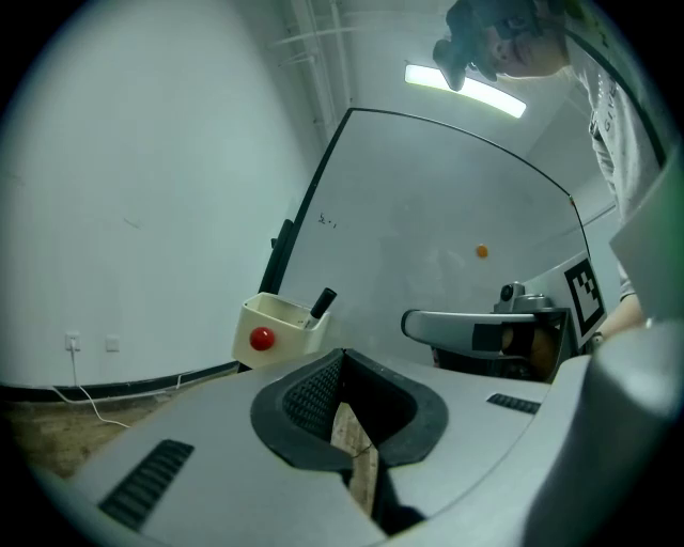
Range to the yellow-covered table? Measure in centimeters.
I can't spot any yellow-covered table.

Say the depth of point (348, 196). Measure in centimeters.
36.3 centimetres

closer one? point (375, 303) / the whiteboard marker
The whiteboard marker

Work out how far point (247, 249) is from the camera's viewpoint. Measure in centimeters.
145.0 centimetres

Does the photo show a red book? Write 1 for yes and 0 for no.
0

